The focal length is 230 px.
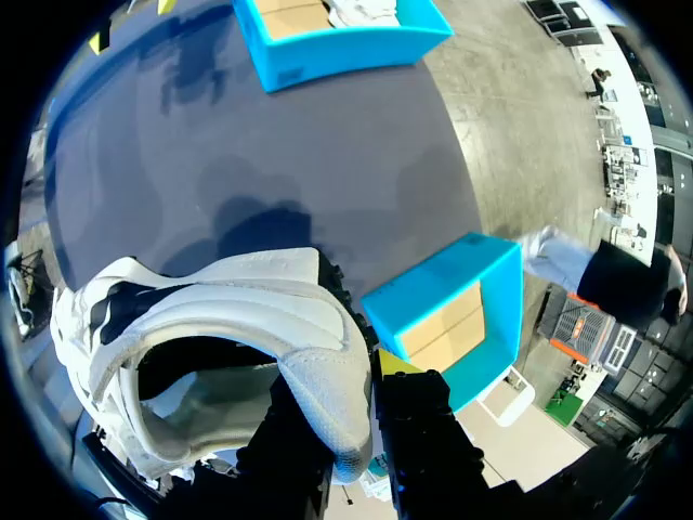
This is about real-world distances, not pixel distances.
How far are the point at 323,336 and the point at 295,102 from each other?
375 mm

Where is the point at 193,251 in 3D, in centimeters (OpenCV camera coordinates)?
(-27.5, -2.4, 29.9)

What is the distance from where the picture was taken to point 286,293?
3.63 inches

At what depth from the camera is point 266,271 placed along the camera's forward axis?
0.118 metres

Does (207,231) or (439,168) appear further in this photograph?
(439,168)

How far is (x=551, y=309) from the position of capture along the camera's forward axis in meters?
2.219

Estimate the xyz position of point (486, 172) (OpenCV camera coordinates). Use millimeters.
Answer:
(944, -707, 1432)

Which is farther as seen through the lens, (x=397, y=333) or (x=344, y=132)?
(x=344, y=132)

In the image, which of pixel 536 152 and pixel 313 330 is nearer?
pixel 313 330

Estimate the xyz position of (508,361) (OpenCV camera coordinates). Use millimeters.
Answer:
(412, 266, 503)

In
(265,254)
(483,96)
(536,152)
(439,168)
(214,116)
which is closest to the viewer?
(265,254)

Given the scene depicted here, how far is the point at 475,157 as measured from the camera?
136.5 centimetres

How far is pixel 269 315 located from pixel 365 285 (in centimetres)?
35.0

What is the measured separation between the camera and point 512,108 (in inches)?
54.14

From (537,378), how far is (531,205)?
13.309 ft

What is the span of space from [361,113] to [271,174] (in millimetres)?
187

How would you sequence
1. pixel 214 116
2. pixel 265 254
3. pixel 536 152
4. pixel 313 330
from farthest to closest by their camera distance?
pixel 536 152
pixel 214 116
pixel 265 254
pixel 313 330

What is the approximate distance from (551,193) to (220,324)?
302.5 cm

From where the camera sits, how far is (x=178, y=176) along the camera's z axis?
0.256 m

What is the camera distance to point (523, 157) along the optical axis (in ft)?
5.099

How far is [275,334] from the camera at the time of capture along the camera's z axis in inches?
2.76

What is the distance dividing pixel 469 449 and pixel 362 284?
37.6 cm

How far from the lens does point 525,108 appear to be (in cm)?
143.4
